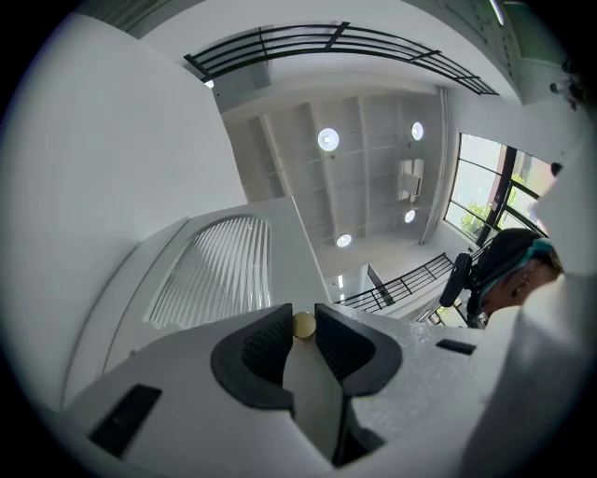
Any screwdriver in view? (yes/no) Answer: No
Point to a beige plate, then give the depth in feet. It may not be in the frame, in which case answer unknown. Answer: unknown
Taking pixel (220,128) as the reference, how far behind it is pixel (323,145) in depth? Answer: 6.0 feet
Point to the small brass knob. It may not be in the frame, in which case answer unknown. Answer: (303,324)
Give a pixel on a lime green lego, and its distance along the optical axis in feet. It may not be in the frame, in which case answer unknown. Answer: unknown
